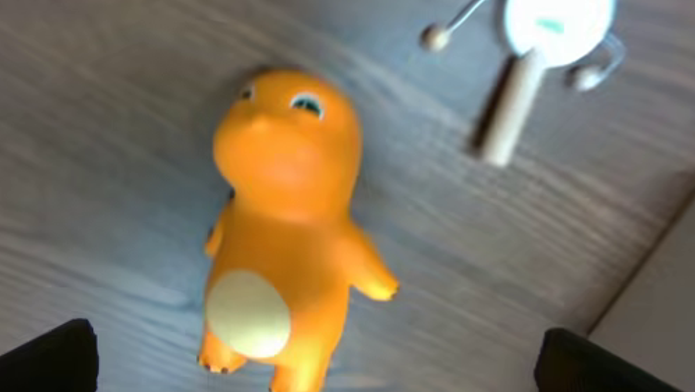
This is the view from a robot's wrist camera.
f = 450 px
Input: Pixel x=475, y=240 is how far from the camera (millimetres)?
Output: 264 mm
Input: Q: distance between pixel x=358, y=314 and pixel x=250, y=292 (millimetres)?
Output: 102 mm
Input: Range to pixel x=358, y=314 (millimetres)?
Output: 270 mm
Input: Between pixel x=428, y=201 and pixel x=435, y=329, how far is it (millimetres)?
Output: 81 mm
